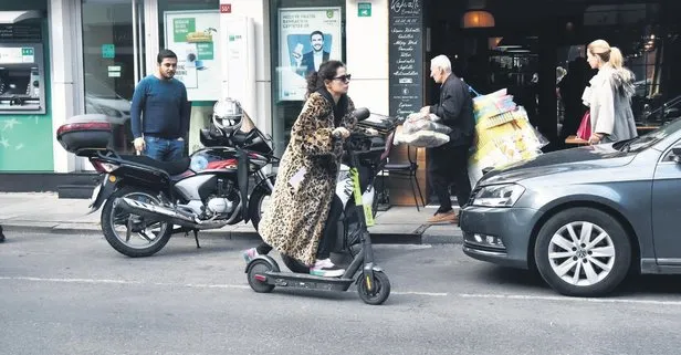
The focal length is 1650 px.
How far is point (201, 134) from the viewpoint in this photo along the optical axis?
57.7 ft

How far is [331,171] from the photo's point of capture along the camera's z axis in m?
12.8

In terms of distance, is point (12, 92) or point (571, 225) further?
point (12, 92)

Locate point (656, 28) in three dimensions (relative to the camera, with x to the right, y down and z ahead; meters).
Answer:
(4.45, -2.11, 23.30)

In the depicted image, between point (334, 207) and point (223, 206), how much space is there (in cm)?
412

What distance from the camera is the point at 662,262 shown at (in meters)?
12.5

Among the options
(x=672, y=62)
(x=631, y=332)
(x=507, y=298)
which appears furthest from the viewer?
(x=672, y=62)

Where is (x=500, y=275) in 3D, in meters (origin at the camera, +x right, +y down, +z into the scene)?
(1.41, 0.87, 14.52)

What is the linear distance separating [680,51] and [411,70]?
4.18 m

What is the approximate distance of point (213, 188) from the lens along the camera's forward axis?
55.9 ft

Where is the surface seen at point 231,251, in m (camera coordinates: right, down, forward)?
(-1.15, 0.78, 17.39)

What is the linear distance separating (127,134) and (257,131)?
812 cm

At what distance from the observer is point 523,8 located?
24.3 metres

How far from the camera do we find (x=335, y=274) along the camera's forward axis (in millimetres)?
12687

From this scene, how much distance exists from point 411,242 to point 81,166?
8.88 m

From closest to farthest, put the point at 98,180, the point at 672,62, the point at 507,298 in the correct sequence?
the point at 507,298 < the point at 98,180 < the point at 672,62

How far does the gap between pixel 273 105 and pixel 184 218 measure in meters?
6.94

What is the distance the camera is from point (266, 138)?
17.8 meters

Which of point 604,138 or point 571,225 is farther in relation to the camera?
point 604,138

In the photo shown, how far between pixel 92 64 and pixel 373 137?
32.8 feet

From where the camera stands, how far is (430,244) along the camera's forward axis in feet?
58.4

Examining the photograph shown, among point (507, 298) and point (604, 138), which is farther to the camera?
point (604, 138)

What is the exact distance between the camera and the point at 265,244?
44.4ft
